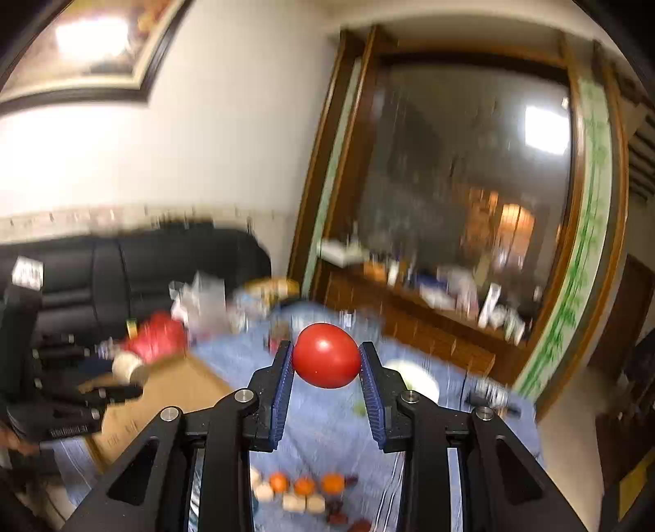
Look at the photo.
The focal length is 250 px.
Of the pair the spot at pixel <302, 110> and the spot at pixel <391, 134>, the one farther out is the spot at pixel <302, 110>.
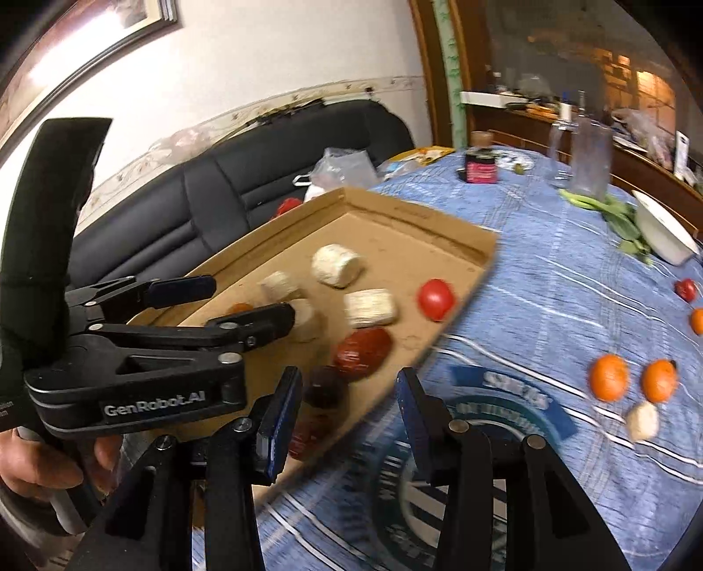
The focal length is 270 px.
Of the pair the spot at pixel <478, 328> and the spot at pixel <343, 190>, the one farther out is the spot at pixel <343, 190>.
